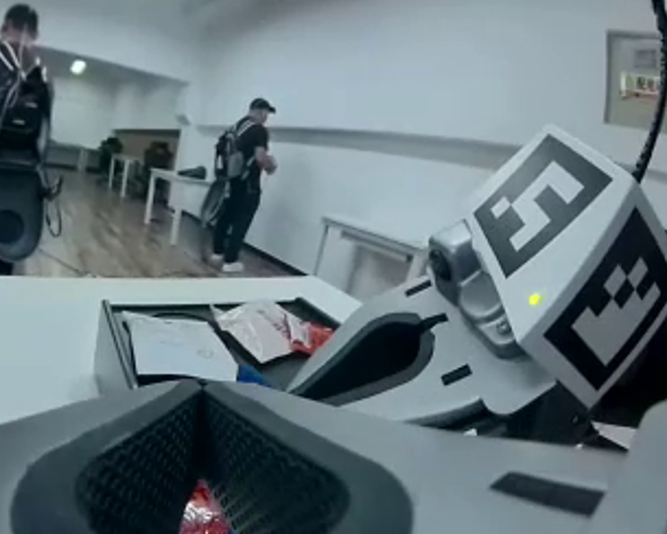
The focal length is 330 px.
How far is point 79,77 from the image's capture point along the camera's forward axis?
3468 millimetres

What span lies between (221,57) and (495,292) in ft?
15.480

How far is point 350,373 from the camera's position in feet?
0.663

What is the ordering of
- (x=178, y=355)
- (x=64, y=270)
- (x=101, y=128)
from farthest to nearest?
(x=101, y=128) > (x=64, y=270) > (x=178, y=355)

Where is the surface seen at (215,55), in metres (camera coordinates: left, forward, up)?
(1.418, 3.788, 2.907)

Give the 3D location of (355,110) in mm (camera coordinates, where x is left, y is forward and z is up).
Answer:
(-245, 2710, 1290)

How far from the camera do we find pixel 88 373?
0.260 metres

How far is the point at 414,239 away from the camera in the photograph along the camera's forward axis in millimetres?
2224

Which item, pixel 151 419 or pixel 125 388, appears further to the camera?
pixel 125 388

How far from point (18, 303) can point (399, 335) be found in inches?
16.98

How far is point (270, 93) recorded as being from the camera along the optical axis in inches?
128.53

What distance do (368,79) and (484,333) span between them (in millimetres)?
2909

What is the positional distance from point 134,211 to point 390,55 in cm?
368.5

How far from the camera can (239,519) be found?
91 mm

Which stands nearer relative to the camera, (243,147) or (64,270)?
(64,270)

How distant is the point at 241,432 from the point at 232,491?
0.082ft

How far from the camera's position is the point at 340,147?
2872mm

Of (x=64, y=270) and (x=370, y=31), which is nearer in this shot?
(x=64, y=270)

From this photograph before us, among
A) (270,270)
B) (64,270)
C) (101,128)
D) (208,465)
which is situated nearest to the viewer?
(208,465)

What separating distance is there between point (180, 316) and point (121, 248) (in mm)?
2886

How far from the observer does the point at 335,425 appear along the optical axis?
0.087 meters

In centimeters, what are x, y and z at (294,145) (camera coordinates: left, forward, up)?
(33.9, 317.7, 119.5)

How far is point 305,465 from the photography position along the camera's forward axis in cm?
7.4
